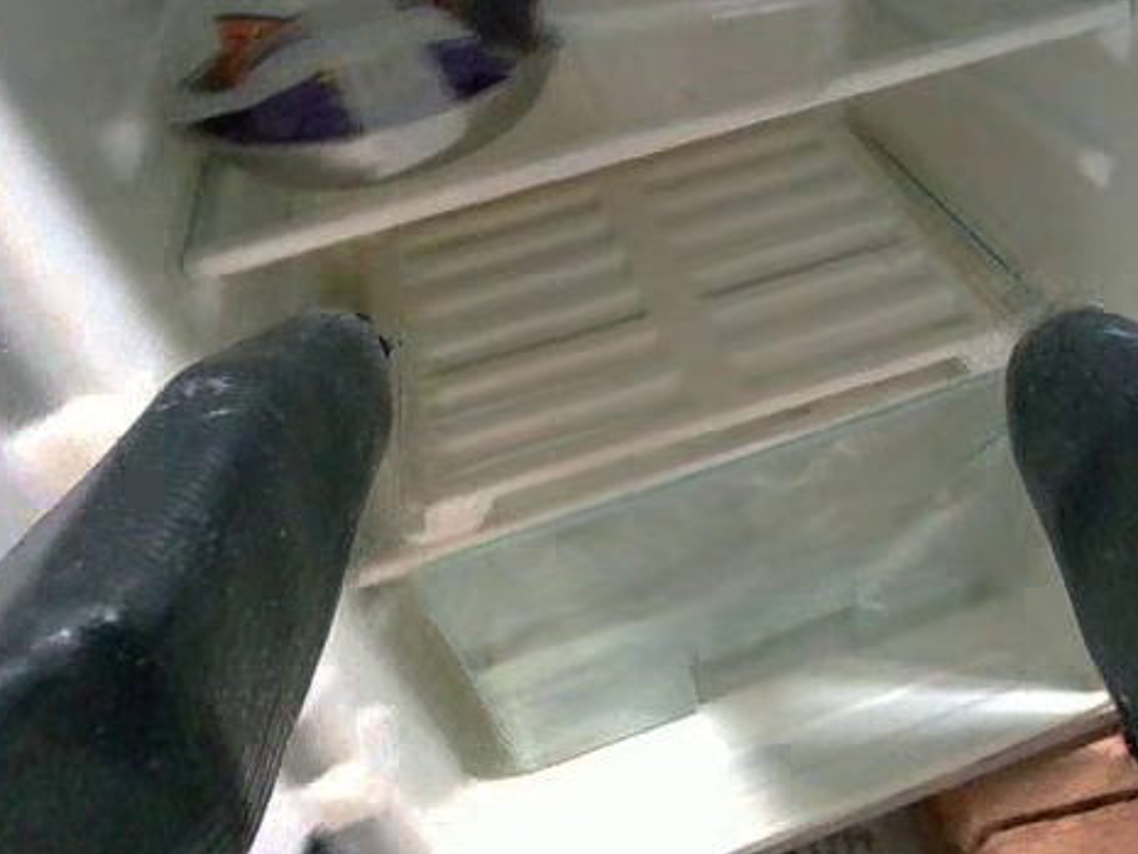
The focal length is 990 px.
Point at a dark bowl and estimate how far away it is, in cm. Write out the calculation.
Position in the image: (360, 72)
Endpoints: (173, 122), (555, 48)
Size in pixels = sqrt((555 - 173)^2 + (122 - 48)^2) = 389 px
Real size: about 15.7 cm
Distance = focal length * real size / size in pixels = 990 * 15.7 / 389 = 40.0 cm
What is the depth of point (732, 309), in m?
0.538
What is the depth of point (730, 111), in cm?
38.0
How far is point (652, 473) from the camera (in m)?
0.484
